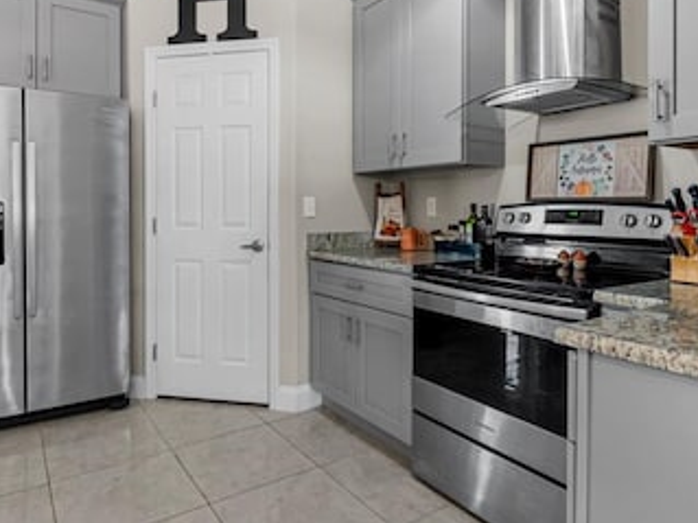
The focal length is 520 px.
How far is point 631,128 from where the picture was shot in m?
2.21

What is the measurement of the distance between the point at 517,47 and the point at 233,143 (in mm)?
1683

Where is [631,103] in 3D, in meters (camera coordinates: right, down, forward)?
(1.16, -0.67, 2.21)

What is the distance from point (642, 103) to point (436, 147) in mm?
888

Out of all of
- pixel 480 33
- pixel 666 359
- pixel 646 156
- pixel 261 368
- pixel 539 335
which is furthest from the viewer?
pixel 261 368

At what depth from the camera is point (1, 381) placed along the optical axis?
2715 mm

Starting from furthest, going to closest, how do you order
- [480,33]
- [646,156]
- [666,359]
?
[480,33], [646,156], [666,359]

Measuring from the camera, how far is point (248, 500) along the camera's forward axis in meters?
2.19

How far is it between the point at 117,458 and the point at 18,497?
436mm

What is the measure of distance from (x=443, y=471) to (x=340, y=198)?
169 centimetres

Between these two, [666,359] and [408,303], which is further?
[408,303]

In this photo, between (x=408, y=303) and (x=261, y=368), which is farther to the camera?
(x=261, y=368)

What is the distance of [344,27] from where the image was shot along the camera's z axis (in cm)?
319

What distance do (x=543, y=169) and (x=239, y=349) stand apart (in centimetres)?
196

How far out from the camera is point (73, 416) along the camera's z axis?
298cm

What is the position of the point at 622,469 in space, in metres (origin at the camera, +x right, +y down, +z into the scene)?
(0.51, 0.38, 1.06)

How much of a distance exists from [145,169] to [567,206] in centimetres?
240

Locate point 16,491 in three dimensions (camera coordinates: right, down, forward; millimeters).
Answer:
(-1419, 959, 2196)

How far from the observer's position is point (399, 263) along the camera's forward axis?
2.48 meters

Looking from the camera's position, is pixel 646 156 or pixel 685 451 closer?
pixel 685 451

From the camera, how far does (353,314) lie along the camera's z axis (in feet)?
9.10

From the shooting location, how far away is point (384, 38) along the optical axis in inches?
115

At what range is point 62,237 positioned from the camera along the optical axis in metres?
2.83
